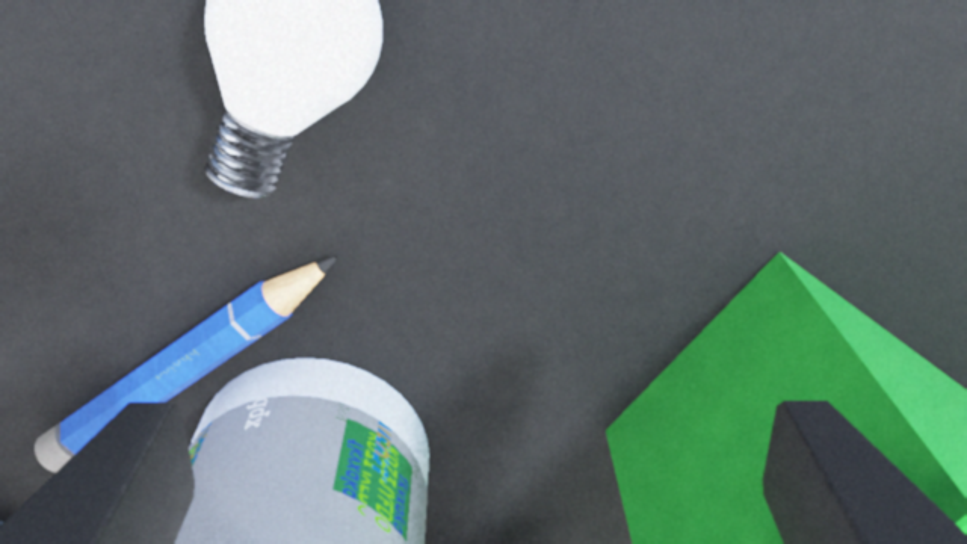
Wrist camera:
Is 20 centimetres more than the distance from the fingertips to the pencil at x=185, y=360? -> Yes.
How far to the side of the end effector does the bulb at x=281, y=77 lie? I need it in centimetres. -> Left 3.3 centimetres.
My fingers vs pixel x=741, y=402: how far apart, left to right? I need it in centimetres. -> Right 5.3 centimetres.
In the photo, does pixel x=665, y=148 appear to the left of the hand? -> No.
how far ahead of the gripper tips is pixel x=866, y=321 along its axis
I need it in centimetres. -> About 6.7 centimetres.
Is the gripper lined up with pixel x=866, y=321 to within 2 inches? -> No.
